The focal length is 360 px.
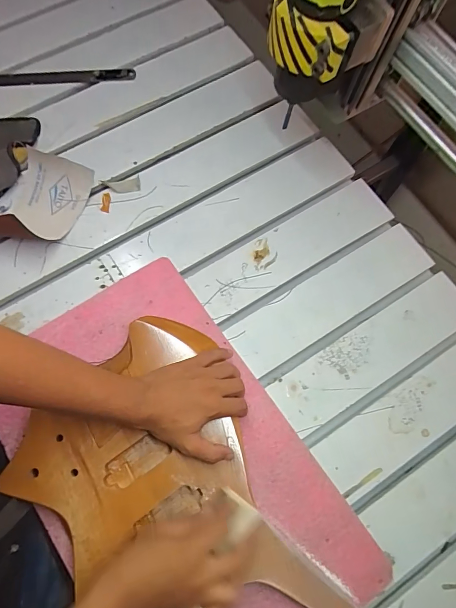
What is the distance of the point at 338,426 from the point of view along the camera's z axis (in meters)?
0.513

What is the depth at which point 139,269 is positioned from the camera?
57.1 centimetres

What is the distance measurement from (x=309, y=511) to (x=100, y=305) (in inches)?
16.16

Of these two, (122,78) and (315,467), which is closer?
(315,467)

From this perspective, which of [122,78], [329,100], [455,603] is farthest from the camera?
[122,78]

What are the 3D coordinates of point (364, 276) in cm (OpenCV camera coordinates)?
(21.7, -3.8, 60.2)

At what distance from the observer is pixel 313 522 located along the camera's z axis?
17.93 inches

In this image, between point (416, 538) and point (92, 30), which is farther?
point (92, 30)

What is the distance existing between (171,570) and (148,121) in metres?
0.686

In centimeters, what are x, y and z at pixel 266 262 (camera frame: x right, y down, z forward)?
(5.9, -6.1, 59.3)

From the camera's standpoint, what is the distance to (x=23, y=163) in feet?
2.044

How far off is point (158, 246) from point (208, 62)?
0.400m

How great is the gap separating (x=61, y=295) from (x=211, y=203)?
287 millimetres

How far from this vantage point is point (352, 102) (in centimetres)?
54.0

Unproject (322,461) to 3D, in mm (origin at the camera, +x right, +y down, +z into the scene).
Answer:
(130, 223, 494)

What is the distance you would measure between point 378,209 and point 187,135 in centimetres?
35.0

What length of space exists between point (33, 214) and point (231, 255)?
0.327 m

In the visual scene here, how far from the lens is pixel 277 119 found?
27.67 inches

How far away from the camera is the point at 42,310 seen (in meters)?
0.544

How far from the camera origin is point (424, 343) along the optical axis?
1.863ft

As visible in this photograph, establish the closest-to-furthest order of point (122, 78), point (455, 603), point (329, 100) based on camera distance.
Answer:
point (455, 603), point (329, 100), point (122, 78)

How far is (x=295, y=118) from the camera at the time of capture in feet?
2.228

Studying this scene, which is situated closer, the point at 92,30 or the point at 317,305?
the point at 317,305
